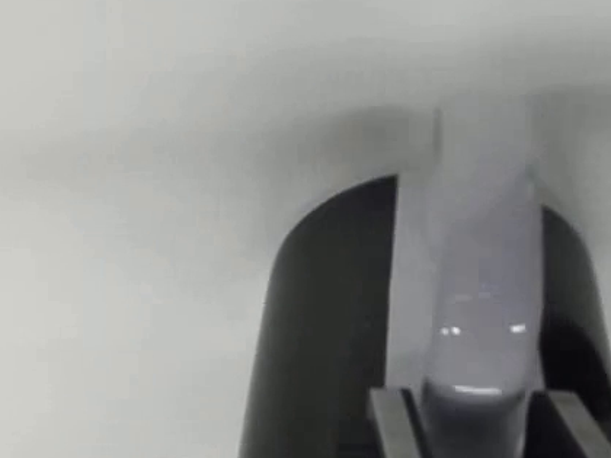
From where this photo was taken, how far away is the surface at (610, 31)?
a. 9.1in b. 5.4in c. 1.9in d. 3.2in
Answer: a
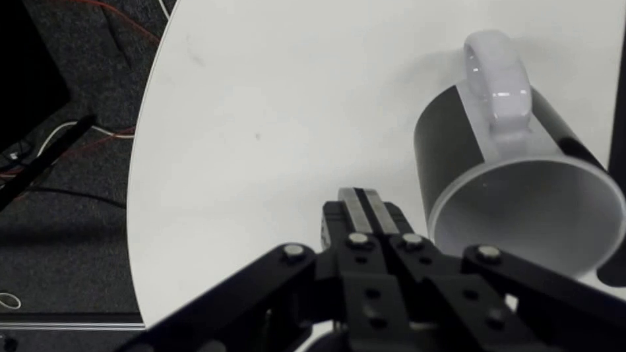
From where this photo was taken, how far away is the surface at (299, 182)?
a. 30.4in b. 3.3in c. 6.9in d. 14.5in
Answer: d
